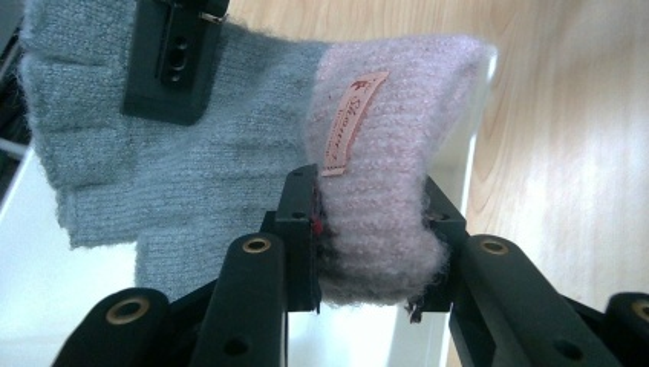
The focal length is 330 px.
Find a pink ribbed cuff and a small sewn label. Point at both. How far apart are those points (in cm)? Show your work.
Pink ribbed cuff: pixel (386, 138), depth ≈ 8.7 cm
Small sewn label: pixel (348, 124), depth ≈ 9.6 cm
Offset across the image ≈ 1.1 cm
Depth offset = 9.6 - 8.7 = 0.9 cm
Total distance = sqrt(offset across the image^2 + depth offset^2) = sqrt(1.1^2 + 0.9^2) = 1.4 cm
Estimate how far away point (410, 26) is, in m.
0.343
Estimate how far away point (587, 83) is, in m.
0.276
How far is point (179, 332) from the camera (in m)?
0.061
